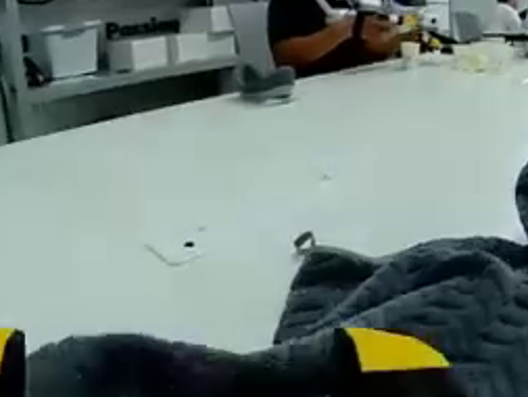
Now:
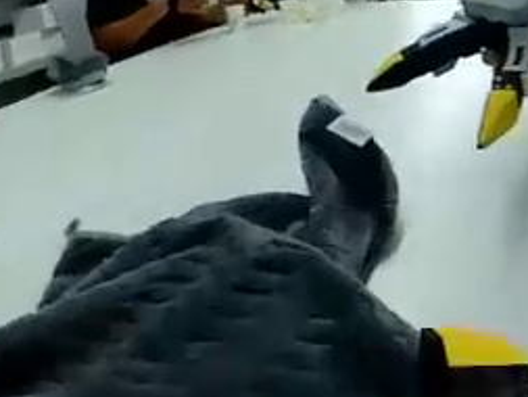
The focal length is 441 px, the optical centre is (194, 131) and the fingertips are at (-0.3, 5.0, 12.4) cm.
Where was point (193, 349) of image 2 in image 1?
[470, 370]
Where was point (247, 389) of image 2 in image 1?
out of view
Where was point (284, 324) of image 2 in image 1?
out of view
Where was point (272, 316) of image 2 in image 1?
[525, 347]
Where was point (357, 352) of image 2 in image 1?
out of view
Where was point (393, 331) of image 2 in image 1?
out of view
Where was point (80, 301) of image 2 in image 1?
[377, 316]
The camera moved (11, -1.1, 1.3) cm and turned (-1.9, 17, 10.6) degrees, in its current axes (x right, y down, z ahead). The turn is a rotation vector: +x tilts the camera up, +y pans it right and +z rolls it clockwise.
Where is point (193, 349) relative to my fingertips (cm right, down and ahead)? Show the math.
Same point in image 1: (470, 370)
Lens distortion: too large to triangulate
Depth: about 20.2 cm
Right of the camera: about -0.1 cm
Down from the camera: about 11.0 cm
Offset = (right, down, depth) - fingertips = (-0.1, 11.0, 20.2) - (-0.3, 5.0, 12.4) = (0.2, 6.0, 7.8) cm
If I closed now, would that point be between the fingertips? no
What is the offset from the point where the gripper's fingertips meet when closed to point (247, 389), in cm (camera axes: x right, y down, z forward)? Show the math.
Same point in image 1: out of view, so can't triangulate
Depth: about 18.3 cm
Right of the camera: about 2.5 cm
Down from the camera: about 12.3 cm
Offset = (right, down, depth) - fingertips = (2.5, 12.3, 18.3) - (-0.3, 5.0, 12.4) = (2.8, 7.3, 5.9) cm
If I closed now, would that point be between the fingertips? no
